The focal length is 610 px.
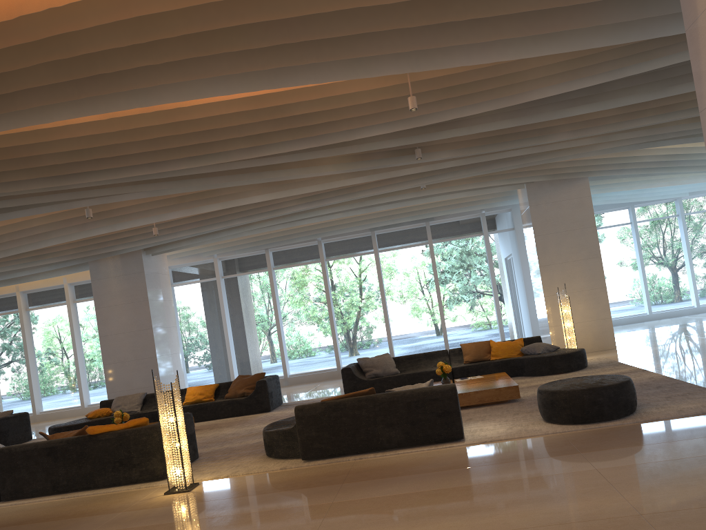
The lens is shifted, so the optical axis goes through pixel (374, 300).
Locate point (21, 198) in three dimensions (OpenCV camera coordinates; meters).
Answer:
(-4.58, -1.32, 7.93)

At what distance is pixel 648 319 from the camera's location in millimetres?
18298

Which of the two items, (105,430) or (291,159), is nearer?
(105,430)

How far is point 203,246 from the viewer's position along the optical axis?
15281 mm

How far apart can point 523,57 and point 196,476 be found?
5.24m

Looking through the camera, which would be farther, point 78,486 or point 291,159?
point 291,159

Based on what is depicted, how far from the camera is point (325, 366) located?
51.2ft

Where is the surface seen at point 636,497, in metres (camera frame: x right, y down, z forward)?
(1.63, 1.23, 3.81)

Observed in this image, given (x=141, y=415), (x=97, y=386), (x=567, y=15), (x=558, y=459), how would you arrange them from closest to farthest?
1. (x=558, y=459)
2. (x=567, y=15)
3. (x=141, y=415)
4. (x=97, y=386)

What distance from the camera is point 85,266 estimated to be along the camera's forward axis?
46.5 ft

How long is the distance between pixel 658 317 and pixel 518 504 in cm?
1614

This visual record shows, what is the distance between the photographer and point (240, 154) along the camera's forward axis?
24.3ft

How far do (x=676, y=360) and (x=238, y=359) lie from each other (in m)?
10.4

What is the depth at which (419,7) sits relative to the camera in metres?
5.02

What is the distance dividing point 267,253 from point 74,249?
4634 millimetres

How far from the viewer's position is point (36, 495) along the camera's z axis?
21.4ft

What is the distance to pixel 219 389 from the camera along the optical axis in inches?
452

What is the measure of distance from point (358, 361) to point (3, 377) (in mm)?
11187

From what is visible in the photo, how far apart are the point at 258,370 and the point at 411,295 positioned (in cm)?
438

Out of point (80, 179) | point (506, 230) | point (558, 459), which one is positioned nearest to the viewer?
point (558, 459)

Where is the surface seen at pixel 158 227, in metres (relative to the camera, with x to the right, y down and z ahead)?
(-4.14, -1.40, 11.76)

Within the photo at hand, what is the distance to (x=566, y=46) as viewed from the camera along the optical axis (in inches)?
222

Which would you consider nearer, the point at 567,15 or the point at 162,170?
the point at 567,15
